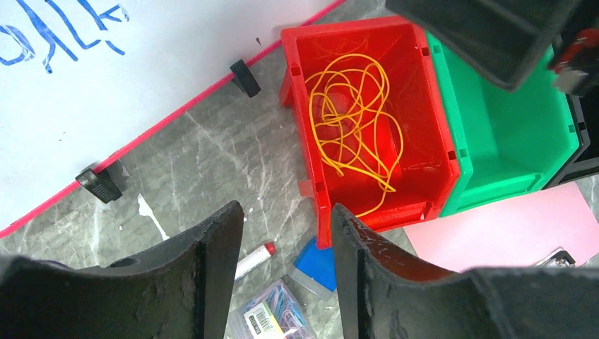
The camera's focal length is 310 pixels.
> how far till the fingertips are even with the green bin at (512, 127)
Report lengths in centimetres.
About 15.6 cm.
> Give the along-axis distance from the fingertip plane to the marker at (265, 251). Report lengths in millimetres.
About 40 mm.
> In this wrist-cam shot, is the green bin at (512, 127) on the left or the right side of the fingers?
Right.
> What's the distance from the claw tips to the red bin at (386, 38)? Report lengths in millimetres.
About 196 mm.
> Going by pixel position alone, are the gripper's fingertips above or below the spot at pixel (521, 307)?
Above.
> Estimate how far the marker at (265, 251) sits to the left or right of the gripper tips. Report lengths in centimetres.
Left: 2.5 cm.
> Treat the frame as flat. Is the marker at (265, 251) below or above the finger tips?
Below.
